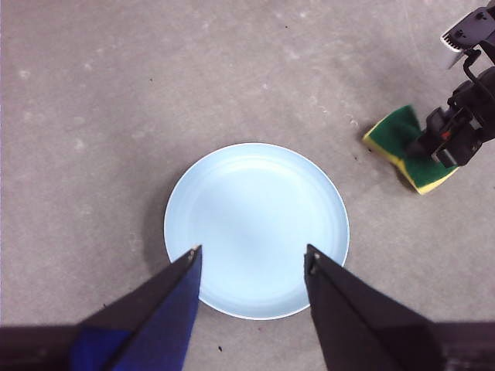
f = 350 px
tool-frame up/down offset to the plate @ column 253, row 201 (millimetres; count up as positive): -92
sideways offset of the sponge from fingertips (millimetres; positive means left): -171
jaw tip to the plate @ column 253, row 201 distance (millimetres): 285
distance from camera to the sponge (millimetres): 444
